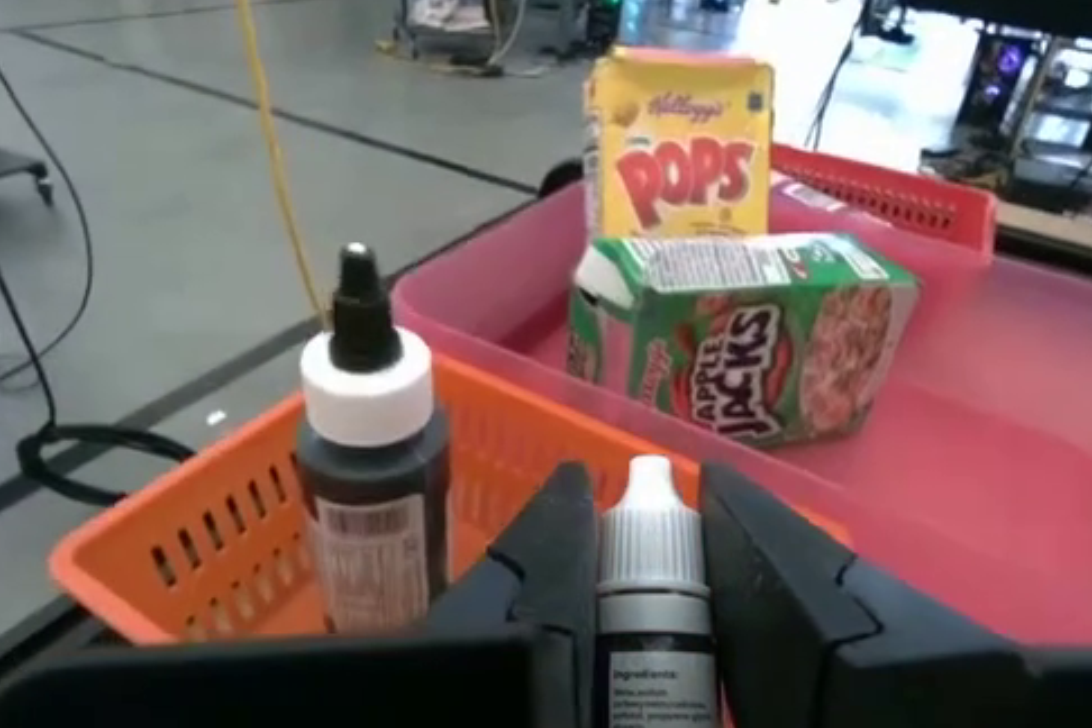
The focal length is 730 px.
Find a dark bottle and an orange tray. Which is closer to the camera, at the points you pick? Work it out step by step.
Dark bottle: at (374, 437), depth: about 15.3 cm
Orange tray: at (183, 565), depth: about 18.1 cm
Depths: 15.3 < 18.1
Closer: dark bottle
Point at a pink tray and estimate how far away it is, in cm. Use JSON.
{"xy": [1041, 481], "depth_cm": 29.3}
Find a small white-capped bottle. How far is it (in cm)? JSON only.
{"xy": [657, 681], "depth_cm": 8.3}
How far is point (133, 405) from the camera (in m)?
1.53
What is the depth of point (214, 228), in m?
2.21
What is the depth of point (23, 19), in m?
3.91
